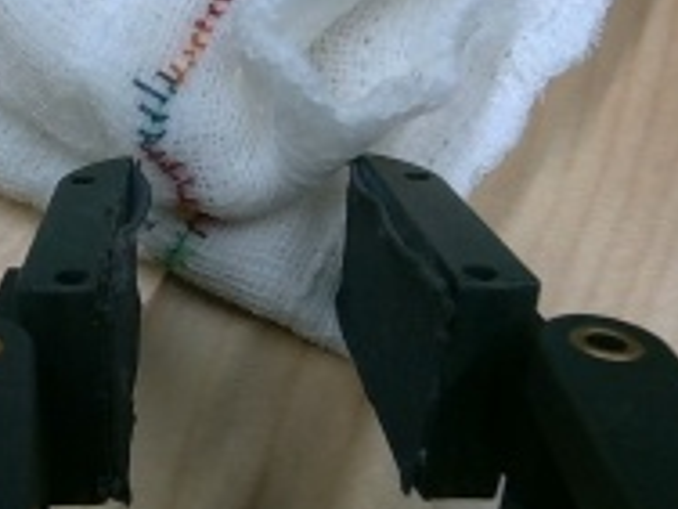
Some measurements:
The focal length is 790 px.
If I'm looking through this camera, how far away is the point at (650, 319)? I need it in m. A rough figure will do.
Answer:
0.12 metres.
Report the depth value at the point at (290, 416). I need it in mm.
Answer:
108 millimetres.
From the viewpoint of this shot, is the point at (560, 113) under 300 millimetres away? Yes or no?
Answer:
Yes.
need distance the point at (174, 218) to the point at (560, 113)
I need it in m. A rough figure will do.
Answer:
0.07 metres.
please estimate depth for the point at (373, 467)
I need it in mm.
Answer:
107 millimetres.
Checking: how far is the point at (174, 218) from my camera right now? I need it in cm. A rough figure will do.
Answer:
11 centimetres.
